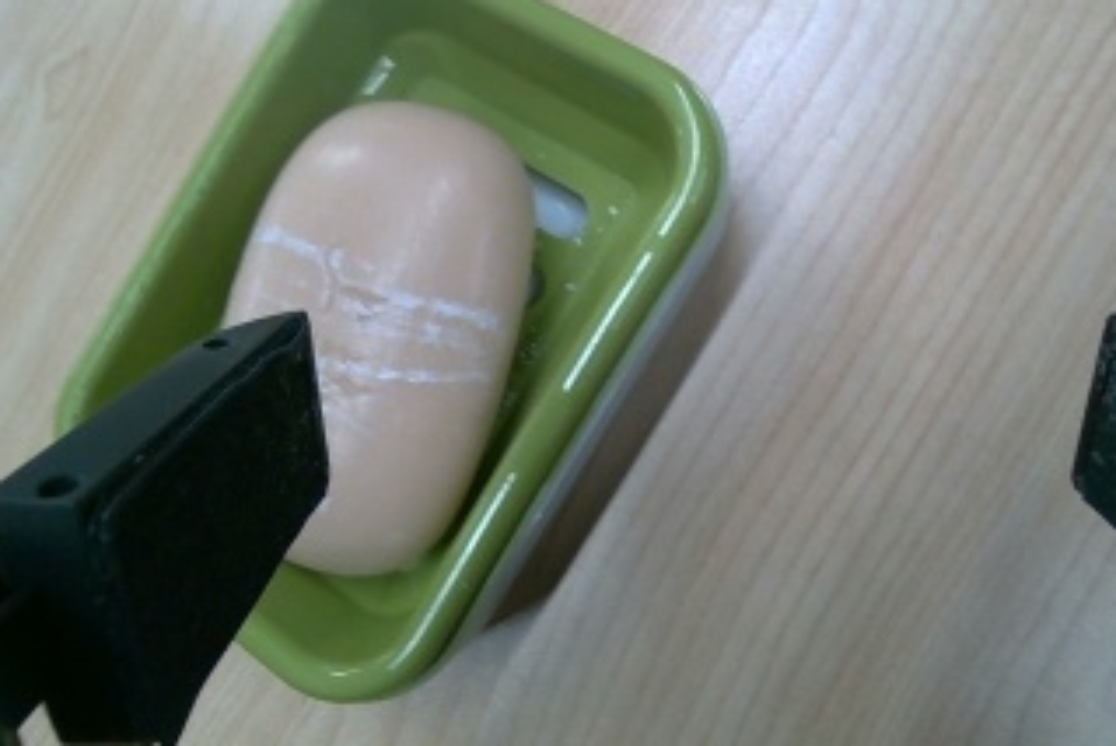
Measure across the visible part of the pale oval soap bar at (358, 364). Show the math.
Real span: about 8.9 cm
Endpoints: (293, 562), (444, 110)
Span in pixels = sqrt((444 - 293)^2 + (562 - 110)^2) = 477 px
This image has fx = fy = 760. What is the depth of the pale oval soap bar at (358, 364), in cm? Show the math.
Depth = focal length * real span / span in pixels = 760 * 8.9 / 477 = 14.2 cm
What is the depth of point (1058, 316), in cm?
14.8
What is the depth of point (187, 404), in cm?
6.8
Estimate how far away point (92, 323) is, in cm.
19.3
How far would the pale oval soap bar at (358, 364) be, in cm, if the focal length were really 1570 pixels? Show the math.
Depth = focal length * real span / span in pixels = 1570 * 8.9 / 477 = 29.3 cm
